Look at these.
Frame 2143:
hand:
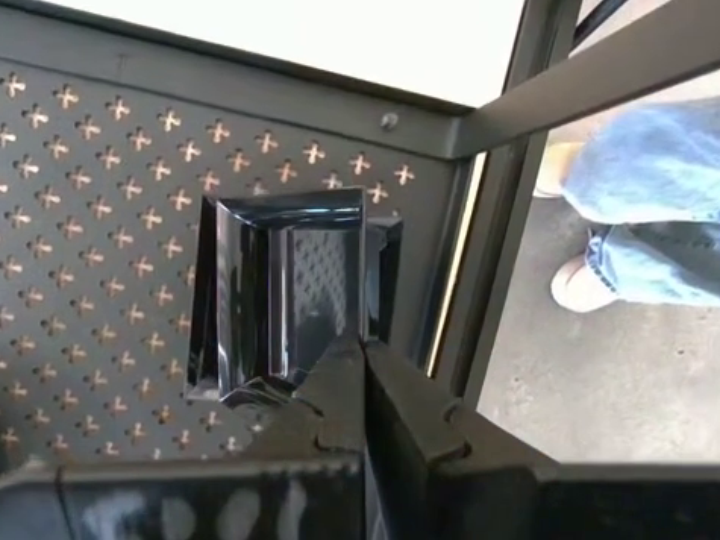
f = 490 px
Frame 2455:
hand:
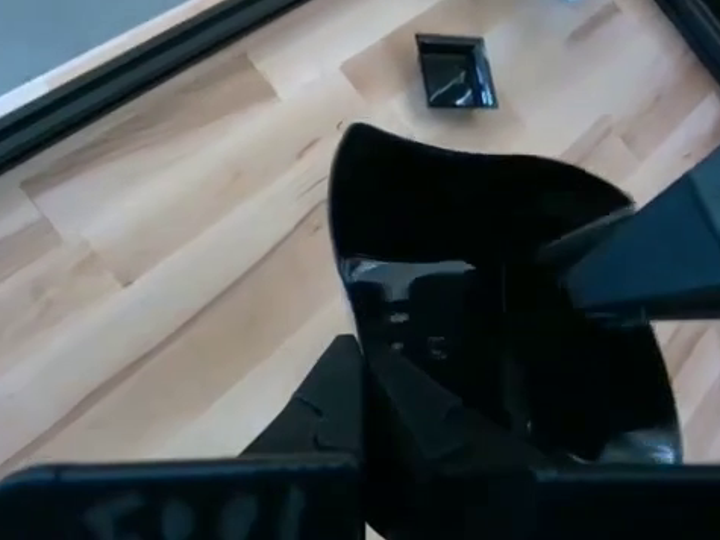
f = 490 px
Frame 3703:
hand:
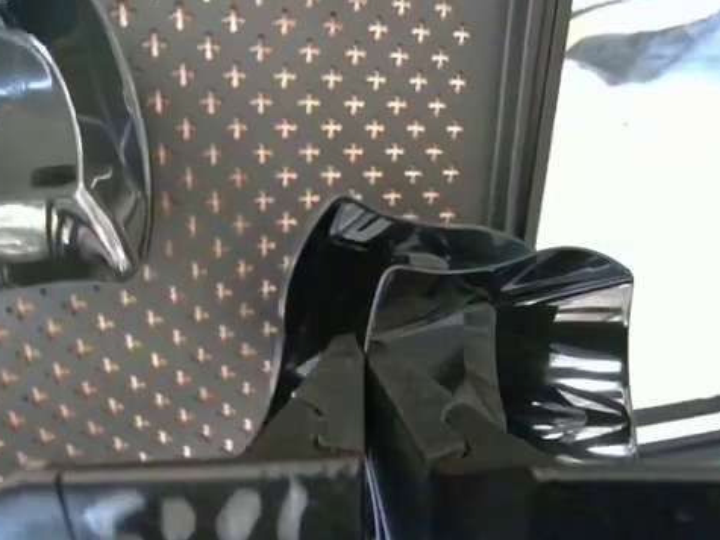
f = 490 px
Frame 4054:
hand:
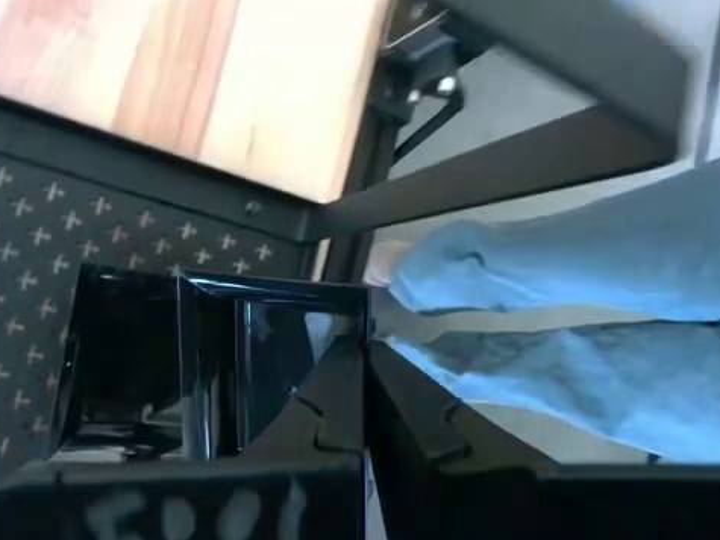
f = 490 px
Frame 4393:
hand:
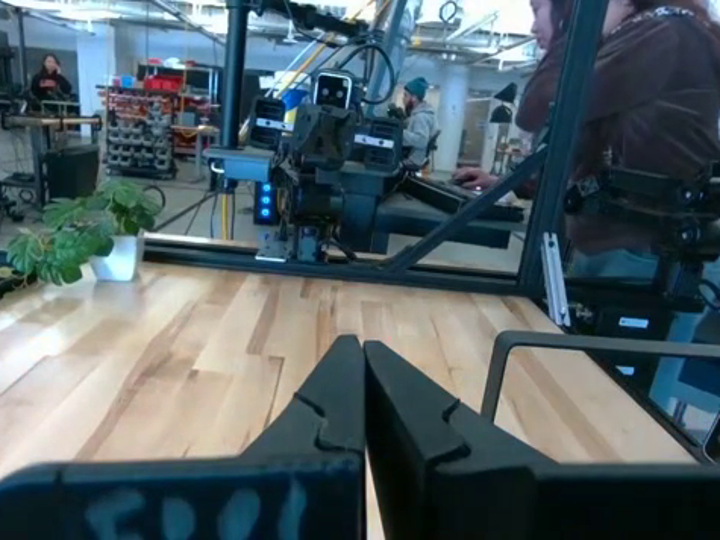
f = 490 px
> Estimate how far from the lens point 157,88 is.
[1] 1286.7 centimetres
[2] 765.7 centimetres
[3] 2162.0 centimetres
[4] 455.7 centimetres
4
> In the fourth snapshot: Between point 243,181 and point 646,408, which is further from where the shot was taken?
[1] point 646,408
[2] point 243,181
1
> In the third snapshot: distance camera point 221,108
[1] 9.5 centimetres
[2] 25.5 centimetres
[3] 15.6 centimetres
3
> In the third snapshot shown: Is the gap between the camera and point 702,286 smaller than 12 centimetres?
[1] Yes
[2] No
2
